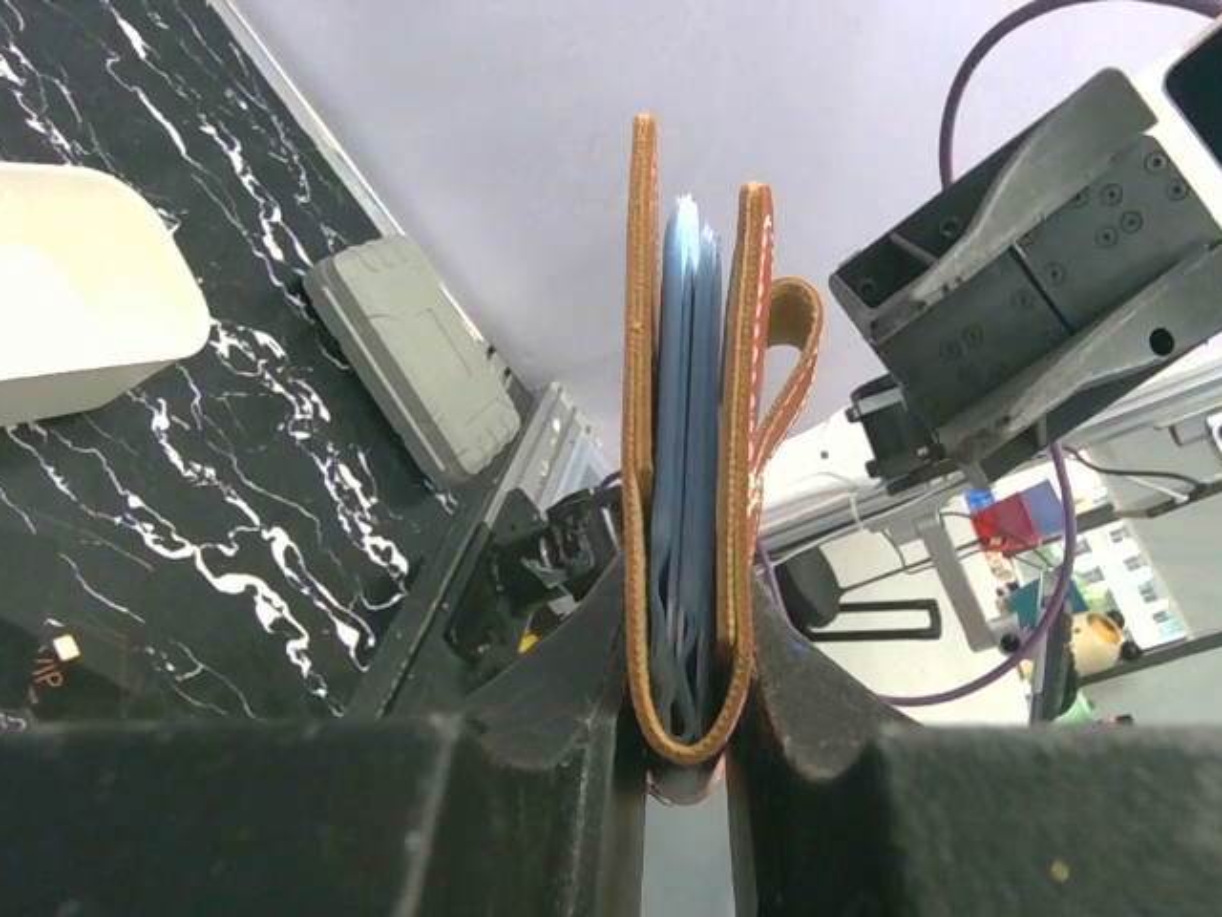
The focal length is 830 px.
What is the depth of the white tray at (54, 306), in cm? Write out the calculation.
Actual size ≈ 12.2 cm
Edges: (55, 167), (55, 415)
Size in the image = 415 − 167 = 248 px
Depth = focal length × actual size / size in the image = 830 × 12.2 / 248 = 40.8 cm
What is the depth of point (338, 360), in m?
0.642
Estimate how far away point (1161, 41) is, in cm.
69.9
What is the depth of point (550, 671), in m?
0.088
